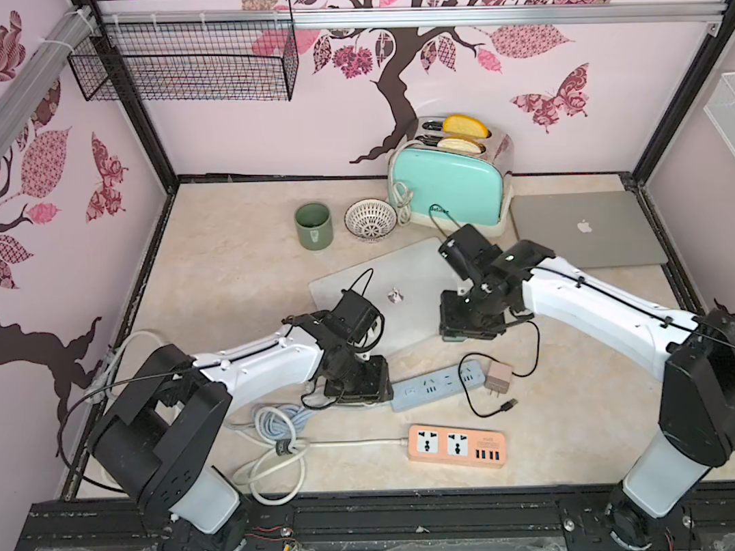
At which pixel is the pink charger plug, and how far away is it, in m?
(497, 376), 0.889 m
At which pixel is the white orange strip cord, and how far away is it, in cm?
(369, 442), 83.7 cm
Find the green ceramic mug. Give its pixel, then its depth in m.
(314, 220), 1.085 m
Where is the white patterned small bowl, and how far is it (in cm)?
(368, 218), 113.2 cm
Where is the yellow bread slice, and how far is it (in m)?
(459, 124), 1.065 m
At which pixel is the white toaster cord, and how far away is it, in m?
(401, 196), 1.043 m
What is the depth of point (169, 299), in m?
1.013
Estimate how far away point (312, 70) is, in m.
1.064
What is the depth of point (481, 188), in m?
1.015
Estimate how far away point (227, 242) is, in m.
1.113
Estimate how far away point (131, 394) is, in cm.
46.7
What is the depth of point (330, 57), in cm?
104.2
